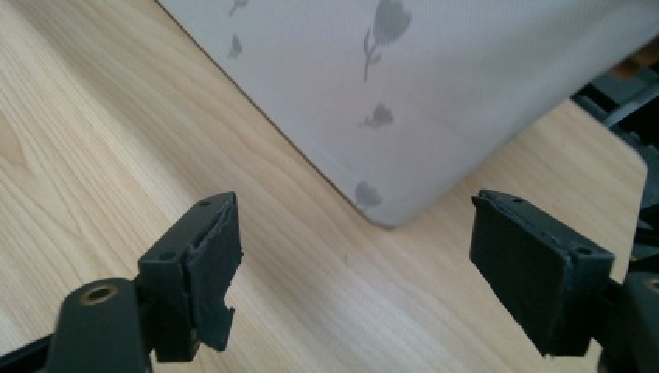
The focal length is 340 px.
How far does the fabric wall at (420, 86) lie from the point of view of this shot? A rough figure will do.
15 cm
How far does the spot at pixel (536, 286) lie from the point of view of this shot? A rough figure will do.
7 cm
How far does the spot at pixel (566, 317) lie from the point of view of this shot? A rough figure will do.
7 cm
